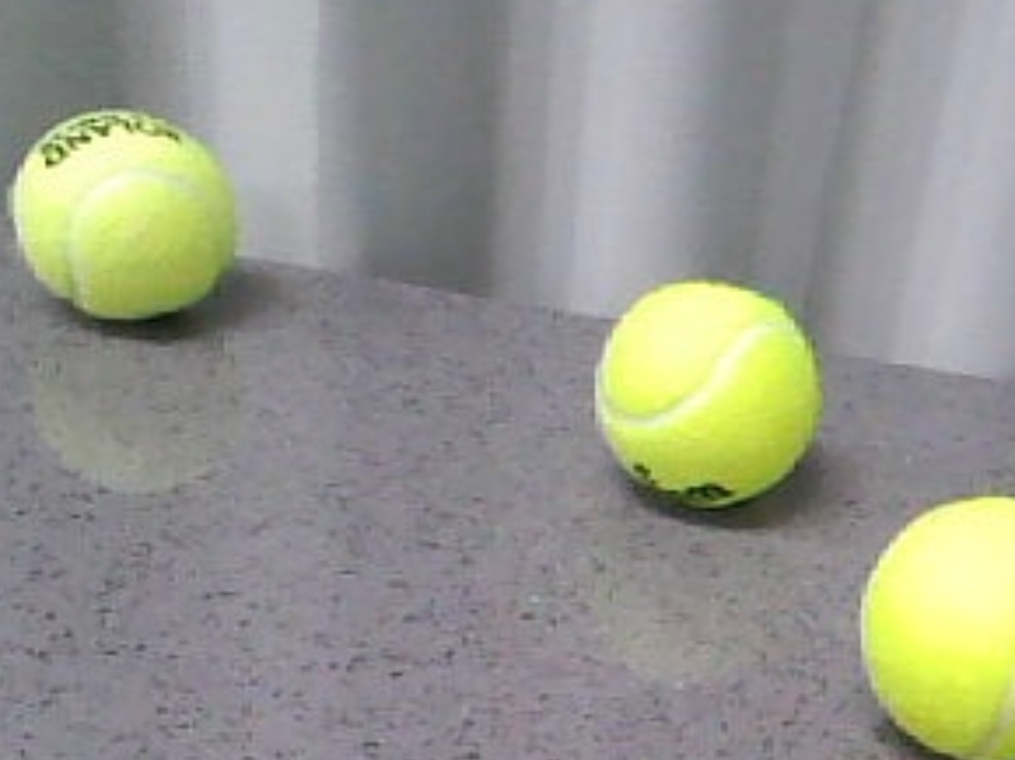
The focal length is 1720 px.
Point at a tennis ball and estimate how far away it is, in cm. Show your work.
Position in the image: (124, 208)
Opposite edges: (19, 235), (228, 193)
Size in pixels = sqrt((228 - 19)^2 + (235 - 193)^2) = 213 px
True size ≈ 6.5 cm
Distance = focal length * true size / size in pixels = 1720 * 6.5 / 213 = 52.5 cm
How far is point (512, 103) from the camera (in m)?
0.64
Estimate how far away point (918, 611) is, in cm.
40.9
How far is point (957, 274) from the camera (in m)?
0.64
